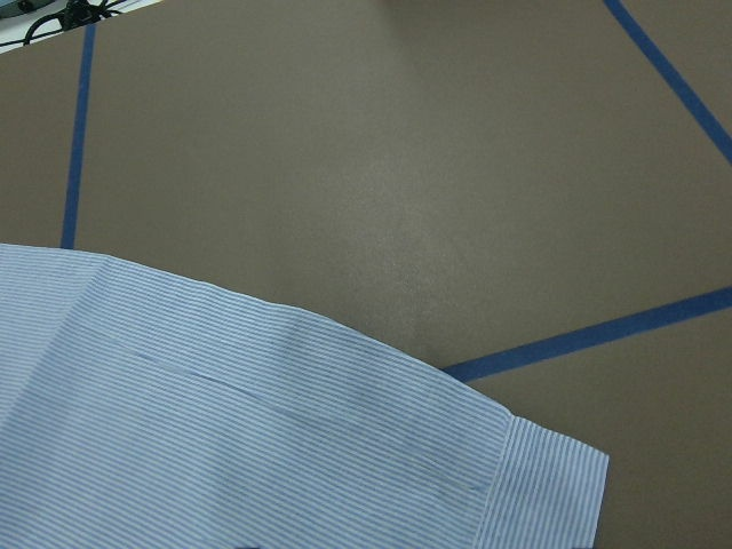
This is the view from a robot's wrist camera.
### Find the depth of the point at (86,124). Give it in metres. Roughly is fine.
0.40 metres

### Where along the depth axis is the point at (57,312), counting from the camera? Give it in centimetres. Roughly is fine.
32 centimetres

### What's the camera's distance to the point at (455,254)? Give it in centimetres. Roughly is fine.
29 centimetres

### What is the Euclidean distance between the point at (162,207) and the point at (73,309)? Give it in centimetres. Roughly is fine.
8 centimetres

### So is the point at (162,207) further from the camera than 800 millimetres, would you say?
nope

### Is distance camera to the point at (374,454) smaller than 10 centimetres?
nope

